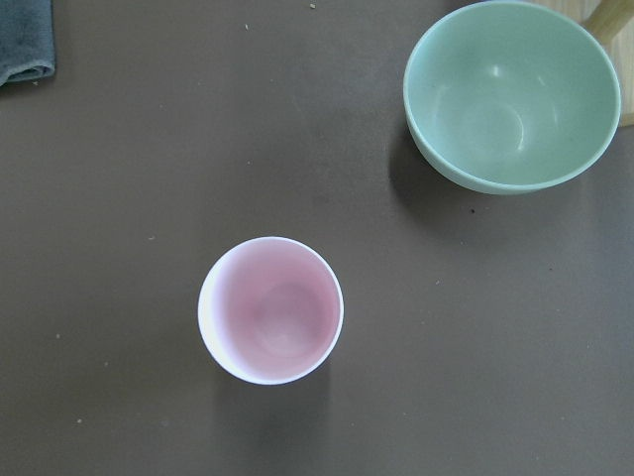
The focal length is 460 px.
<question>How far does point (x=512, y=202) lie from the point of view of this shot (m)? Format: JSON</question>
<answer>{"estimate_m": 0.332}</answer>
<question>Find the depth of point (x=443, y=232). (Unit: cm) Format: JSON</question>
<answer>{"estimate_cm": 33.0}</answer>
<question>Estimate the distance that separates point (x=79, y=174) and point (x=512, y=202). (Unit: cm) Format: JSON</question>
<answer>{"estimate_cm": 32.9}</answer>
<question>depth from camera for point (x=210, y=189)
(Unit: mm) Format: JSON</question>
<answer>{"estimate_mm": 348}</answer>
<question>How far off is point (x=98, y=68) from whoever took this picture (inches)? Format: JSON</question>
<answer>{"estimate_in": 14.9}</answer>
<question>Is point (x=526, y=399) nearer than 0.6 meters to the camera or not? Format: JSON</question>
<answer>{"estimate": true}</answer>
